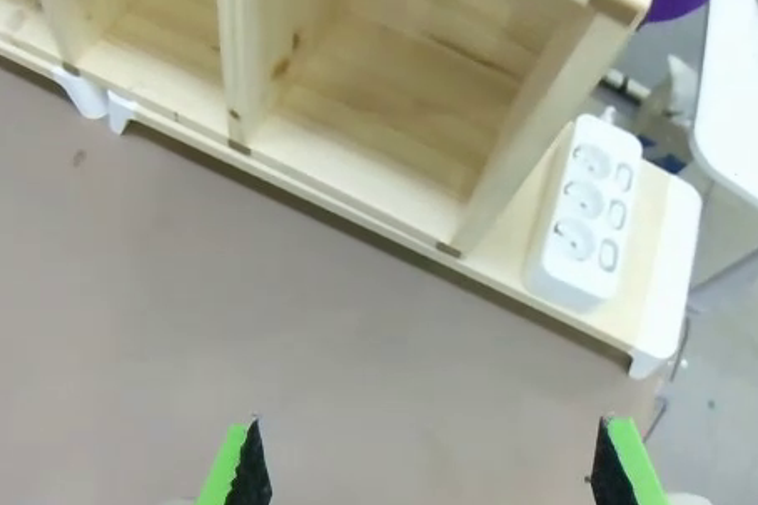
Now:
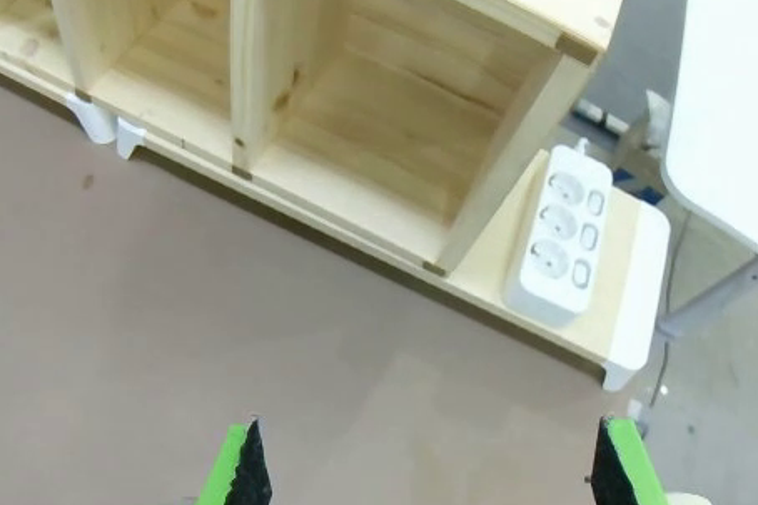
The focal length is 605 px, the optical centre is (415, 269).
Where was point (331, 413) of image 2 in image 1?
[338, 406]
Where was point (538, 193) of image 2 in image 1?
[562, 166]
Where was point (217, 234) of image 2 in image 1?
[216, 213]
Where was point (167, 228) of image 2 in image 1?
[162, 207]
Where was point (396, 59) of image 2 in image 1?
[407, 21]
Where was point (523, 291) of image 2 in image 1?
[546, 275]
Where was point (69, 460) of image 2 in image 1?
[60, 459]
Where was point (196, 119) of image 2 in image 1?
[190, 90]
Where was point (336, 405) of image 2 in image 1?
[343, 397]
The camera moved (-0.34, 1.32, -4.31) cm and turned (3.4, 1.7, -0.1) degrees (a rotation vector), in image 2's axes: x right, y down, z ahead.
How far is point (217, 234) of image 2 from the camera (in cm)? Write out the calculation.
Match in image 1: (216, 213)
Lens distortion: too large to triangulate
Depth ≈ 55.2 cm
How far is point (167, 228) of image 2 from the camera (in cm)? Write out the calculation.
Match in image 1: (162, 207)
Lens distortion: too large to triangulate
Depth ≈ 54.2 cm
